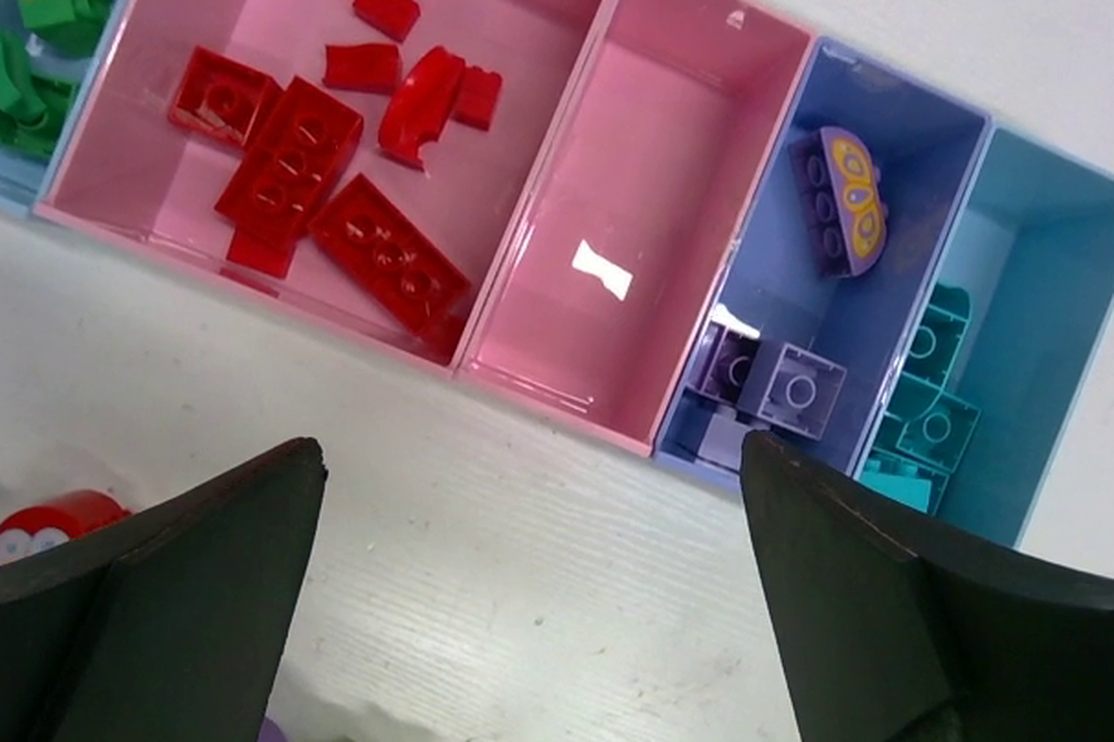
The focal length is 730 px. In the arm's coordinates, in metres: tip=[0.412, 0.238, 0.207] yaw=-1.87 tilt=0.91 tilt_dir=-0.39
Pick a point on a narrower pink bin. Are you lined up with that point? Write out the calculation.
Narrower pink bin: at (612, 263)
Going straight down, the gripper lands at: (505, 411)
Gap right in the image ≈ 0.048 m
Gap up in the image ≈ 0.065 m
Image right, in the arm's axes = (cos(yaw), sin(yaw)) = (cos(-1.87), sin(-1.87)) = (-0.295, -0.956)
Image up, in the arm's axes = (-sin(yaw), cos(yaw)) = (0.956, -0.295)
Move = gap right · image right + gap up · image up = 0.048 · (-0.295, -0.956) + 0.065 · (0.956, -0.295) = (0.048, -0.065) m
New position = tip + move = (0.412, 0.238) + (0.048, -0.065) = (0.460, 0.173) m
Length of the move = √(0.048² + (-0.065)²) = 0.081 m
Lined up (within 0.02 m)? 0.081 ≥ 0.02, so no
